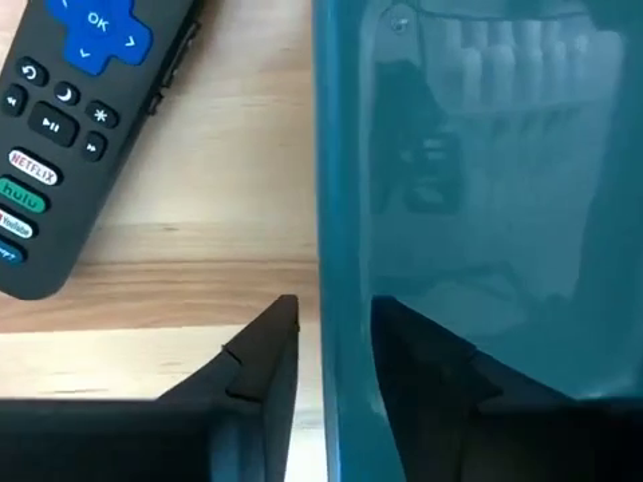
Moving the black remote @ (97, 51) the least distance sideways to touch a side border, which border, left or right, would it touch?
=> left
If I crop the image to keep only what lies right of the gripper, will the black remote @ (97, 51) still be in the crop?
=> no
